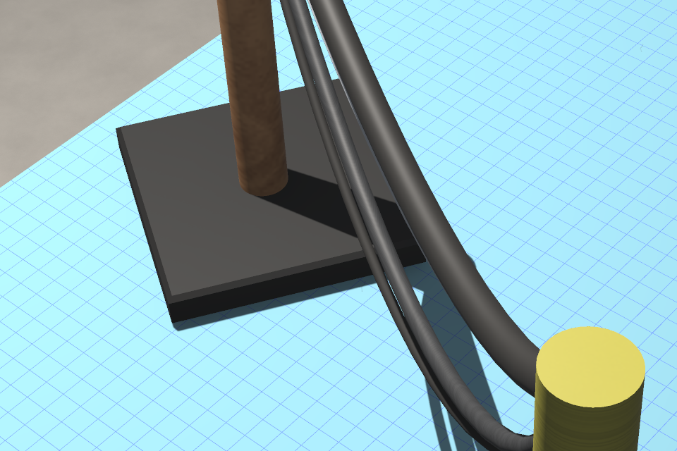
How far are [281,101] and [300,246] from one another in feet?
0.30

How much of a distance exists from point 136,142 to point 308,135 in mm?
74

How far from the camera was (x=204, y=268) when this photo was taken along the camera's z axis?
69.3cm

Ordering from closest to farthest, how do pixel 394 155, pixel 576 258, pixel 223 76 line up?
pixel 394 155
pixel 576 258
pixel 223 76

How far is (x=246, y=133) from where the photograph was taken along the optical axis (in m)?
0.70

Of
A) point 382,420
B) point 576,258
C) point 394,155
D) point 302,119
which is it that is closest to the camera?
point 394,155

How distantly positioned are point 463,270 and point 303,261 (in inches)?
11.05

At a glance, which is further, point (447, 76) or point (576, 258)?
point (447, 76)

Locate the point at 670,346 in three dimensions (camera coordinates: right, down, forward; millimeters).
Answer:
(127, 46, 671)

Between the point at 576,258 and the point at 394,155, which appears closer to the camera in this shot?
the point at 394,155

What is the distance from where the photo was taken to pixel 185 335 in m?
0.69

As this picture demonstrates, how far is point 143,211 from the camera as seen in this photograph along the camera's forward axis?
0.72 metres

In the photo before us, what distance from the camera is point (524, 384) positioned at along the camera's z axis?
36.6 cm

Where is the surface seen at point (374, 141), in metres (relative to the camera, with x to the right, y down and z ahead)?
(0.009, -0.022, 0.464)

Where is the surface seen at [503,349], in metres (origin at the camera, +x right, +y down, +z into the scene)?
(0.036, 0.027, 0.381)

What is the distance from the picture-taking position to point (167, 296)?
0.69 m

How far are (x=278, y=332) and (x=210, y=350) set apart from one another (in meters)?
0.03

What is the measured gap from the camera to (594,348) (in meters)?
0.34

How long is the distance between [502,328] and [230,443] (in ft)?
0.90

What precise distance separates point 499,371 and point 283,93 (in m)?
0.18

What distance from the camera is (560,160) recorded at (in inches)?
29.55

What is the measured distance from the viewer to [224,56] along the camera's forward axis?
68.0cm
